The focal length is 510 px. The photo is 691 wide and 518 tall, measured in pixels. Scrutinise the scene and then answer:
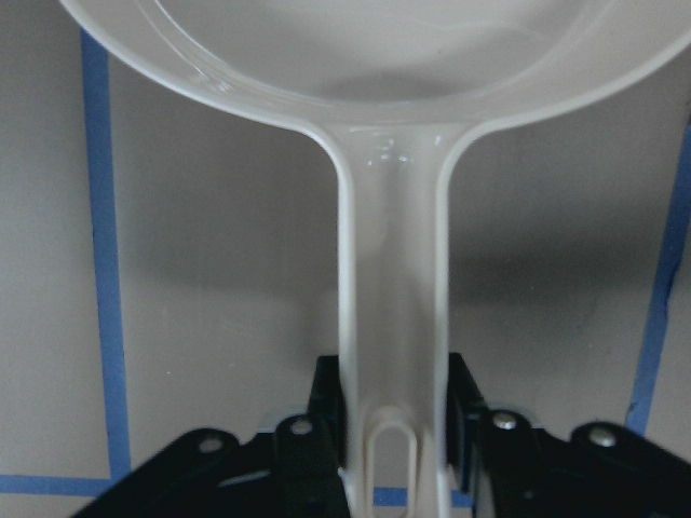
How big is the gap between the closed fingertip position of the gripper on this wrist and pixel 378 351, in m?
0.01

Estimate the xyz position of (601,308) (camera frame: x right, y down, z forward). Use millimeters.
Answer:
(108, 22, 220)

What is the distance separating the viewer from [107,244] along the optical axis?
0.21m

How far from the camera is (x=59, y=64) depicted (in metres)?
0.19

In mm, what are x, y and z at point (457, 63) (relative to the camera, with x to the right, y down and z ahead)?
(40, -75, 194)

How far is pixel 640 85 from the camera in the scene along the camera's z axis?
0.656ft

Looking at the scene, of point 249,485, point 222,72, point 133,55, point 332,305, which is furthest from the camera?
point 332,305

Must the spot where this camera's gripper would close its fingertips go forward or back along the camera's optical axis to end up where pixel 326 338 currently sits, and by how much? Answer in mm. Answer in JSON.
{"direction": "forward", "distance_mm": 61}

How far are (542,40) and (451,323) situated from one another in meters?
0.12

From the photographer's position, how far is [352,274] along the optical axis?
14.9 cm

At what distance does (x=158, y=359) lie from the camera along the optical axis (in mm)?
221

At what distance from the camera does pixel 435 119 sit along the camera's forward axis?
0.18 m

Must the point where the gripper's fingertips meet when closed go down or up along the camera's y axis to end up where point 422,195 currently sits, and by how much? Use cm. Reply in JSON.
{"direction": "up", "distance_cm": 5.7}

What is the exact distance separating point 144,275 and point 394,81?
130 millimetres

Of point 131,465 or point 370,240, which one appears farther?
point 131,465

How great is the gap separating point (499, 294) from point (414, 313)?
0.08 metres

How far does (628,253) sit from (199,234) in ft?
0.60

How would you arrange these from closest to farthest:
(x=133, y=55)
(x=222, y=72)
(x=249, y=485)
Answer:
(x=249, y=485), (x=133, y=55), (x=222, y=72)

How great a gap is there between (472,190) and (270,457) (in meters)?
0.14

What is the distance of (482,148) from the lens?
20.4 centimetres

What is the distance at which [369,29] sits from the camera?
7.46 inches

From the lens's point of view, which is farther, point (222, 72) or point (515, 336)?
point (515, 336)

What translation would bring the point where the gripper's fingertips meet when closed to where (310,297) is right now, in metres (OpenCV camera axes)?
(-0.030, -0.022, 0.057)

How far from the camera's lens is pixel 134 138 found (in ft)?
0.66

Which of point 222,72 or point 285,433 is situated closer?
point 285,433

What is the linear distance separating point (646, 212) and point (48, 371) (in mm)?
267

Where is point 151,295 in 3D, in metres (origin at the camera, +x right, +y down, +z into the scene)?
(-0.086, 0.016, 0.214)
